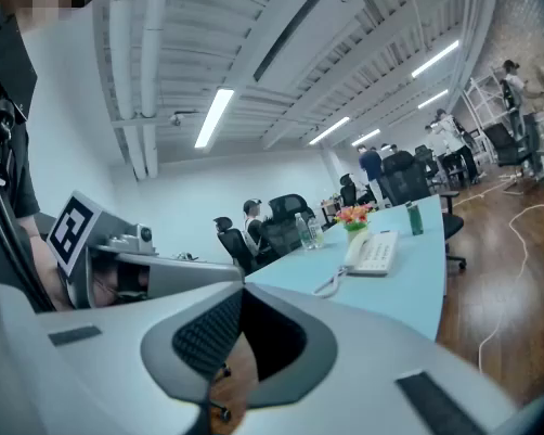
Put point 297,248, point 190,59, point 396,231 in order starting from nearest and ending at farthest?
point 396,231 → point 297,248 → point 190,59

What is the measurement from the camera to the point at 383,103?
148.37 inches

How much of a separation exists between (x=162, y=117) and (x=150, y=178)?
5.264 feet

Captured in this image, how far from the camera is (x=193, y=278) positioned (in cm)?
10.2

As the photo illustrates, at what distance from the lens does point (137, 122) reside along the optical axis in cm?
119.9

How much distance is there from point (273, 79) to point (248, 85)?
1.827ft

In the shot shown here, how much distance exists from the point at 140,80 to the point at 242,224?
2819mm

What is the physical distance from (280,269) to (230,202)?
261.1 centimetres

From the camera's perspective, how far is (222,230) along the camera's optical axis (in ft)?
6.33

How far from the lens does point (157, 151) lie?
255.4cm

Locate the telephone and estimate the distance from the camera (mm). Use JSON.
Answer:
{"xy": [374, 254], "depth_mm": 515}

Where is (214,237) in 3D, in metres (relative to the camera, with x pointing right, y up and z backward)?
(-1.087, -0.386, -2.978)

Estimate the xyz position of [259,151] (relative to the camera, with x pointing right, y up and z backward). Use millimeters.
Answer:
(-281, 1624, -3817)

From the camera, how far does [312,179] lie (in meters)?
4.48

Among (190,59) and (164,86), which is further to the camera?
(164,86)

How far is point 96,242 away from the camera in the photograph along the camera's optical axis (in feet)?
0.28

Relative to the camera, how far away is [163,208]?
2.57m

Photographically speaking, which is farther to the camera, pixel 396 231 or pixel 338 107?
pixel 338 107
